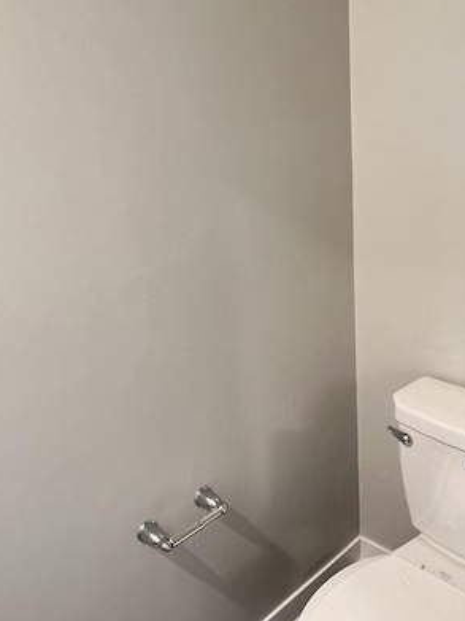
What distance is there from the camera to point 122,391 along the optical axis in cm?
123

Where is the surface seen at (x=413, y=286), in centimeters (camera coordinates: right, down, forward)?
(46, -6, 156)

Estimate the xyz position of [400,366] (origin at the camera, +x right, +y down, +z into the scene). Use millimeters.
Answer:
(458, 155, 1650)

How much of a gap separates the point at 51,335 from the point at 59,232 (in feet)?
0.60

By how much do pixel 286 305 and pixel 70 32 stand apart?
0.76m

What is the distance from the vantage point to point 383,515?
188 cm

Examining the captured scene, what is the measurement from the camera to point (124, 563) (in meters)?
1.30

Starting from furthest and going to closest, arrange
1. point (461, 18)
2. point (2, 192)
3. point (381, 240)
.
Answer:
point (381, 240)
point (461, 18)
point (2, 192)

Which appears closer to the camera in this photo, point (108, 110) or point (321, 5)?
point (108, 110)

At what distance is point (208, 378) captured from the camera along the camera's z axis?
1386mm

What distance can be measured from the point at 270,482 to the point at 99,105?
1.01 metres

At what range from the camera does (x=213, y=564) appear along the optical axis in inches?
59.4

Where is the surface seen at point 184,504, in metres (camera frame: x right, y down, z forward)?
(-0.11, 0.45, 1.40)

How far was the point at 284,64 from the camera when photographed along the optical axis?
139 centimetres

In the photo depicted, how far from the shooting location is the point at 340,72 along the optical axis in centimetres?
152

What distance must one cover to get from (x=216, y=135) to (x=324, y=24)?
417mm

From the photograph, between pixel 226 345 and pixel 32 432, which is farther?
pixel 226 345

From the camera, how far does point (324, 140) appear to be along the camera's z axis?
1.53 metres

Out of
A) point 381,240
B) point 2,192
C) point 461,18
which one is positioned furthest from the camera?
point 381,240

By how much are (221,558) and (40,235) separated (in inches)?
36.8

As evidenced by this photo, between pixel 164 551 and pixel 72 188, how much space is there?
0.81m

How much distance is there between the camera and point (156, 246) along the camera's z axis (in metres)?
1.23
